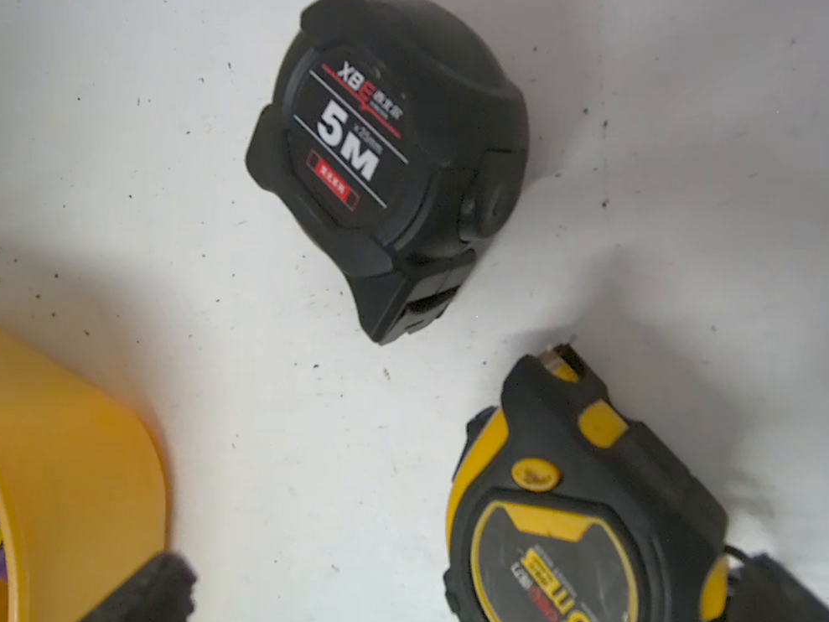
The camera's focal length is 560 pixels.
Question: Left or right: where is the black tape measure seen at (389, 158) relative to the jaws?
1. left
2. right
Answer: 1

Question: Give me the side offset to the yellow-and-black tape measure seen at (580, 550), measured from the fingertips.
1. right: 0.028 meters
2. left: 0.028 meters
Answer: 1

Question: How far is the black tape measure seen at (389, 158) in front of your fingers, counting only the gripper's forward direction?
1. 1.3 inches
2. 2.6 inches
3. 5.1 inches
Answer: 2

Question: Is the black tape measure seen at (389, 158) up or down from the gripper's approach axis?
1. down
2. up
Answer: 2

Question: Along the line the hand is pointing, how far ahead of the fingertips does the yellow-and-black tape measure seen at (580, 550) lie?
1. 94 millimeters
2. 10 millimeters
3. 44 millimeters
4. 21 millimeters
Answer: 4

